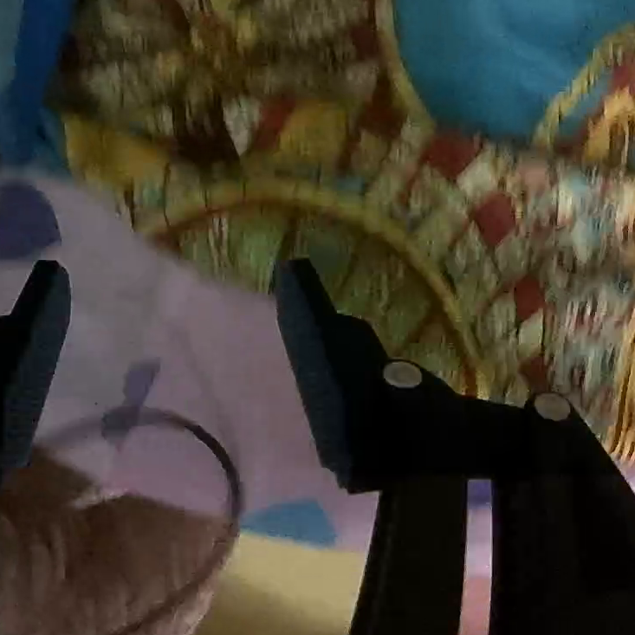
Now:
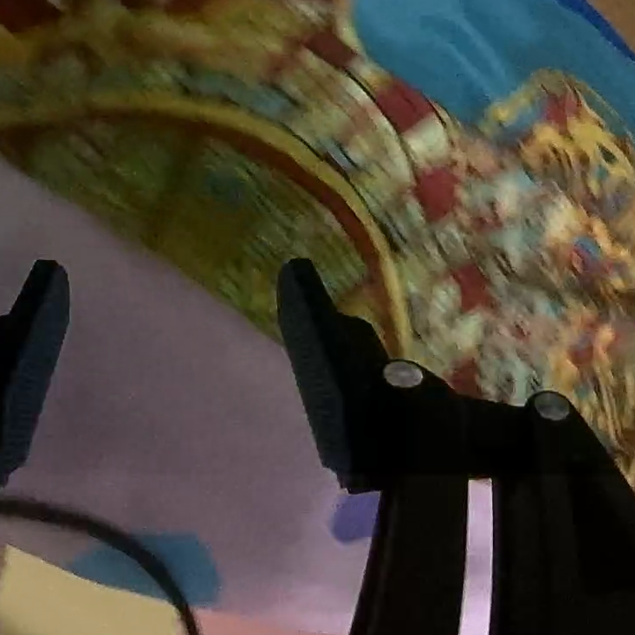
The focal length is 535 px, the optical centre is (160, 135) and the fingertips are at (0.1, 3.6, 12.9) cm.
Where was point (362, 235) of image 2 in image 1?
[426, 277]
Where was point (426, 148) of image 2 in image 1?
[476, 187]
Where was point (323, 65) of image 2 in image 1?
[377, 142]
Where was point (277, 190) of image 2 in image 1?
[358, 249]
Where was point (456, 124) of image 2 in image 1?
[503, 154]
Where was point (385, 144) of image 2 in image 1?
[439, 194]
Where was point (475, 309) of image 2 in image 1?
[535, 314]
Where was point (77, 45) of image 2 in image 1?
[192, 162]
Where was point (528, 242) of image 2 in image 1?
[596, 230]
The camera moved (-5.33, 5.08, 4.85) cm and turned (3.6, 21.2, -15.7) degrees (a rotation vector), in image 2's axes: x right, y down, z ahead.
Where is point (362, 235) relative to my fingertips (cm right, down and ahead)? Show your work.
In image 1: (426, 277)
Lens distortion: large, but it has little effect on this depth
Without the rotation = (426, 277) rotated by (-3.6, -21.2, 15.7) degrees = (166, 336)
Parallax in x = 166 - 362 = -196 px
Pixels from centre = 166 - 160 = 6 px
Depth = (focal length · move right - pixels from centre · move ahead) / parallax = (535 · (-5.33) - 6 · 4.85) / (-196) = (-2851.55 - 29.1) / (-196) = -2880.65 / (-196) = 14.7 cm
Right of the camera ≈ 5.9 cm
Down from the camera ≈ 2.9 cm
From the fingertips = (right, down, depth) - fingertips = (5.9, 2.9, 14.7) - (0.1, 3.6, 12.9) = (5.8, -0.7, 1.8) cm
Between the fingers? no
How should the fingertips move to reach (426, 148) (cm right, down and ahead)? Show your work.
In image 1: (476, 187)
Lens distortion: large, but it has little effect on this depth
Without the rotation = (476, 187) rotated by (-3.6, -21.2, 15.7) degrees = (226, 262)
Parallax in x = 226 - 426 = -200 px
Pixels from centre = 226 - 160 = 66 px
Depth = (focal length · move right - pixels from centre · move ahead) / parallax = (535 · (-5.33) - 66 · 4.85) / (-200) = (-2851.55 - 320.1) / (-200) = -3171.65 / (-200) = 15.9 cm
Right of the camera ≈ 8.7 cm
Down from the camera ≈ 0.4 cm
From the fingertips = (right, down, depth) - fingertips = (8.7, 0.4, 15.9) - (0.1, 3.6, 12.9) = (8.6, -3.2, 3.0) cm
Between the fingers? no
